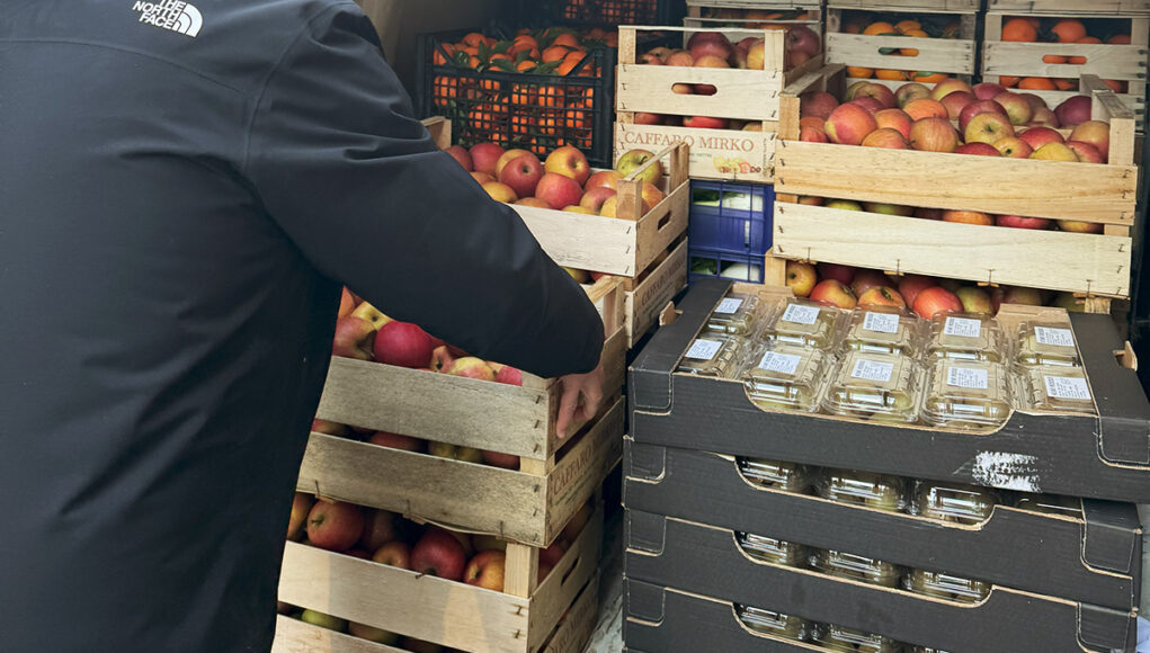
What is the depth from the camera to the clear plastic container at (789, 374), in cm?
196.9
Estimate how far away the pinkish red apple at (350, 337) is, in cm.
235.4
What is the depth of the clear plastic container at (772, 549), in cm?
202.1
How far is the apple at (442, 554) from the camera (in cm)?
228.1
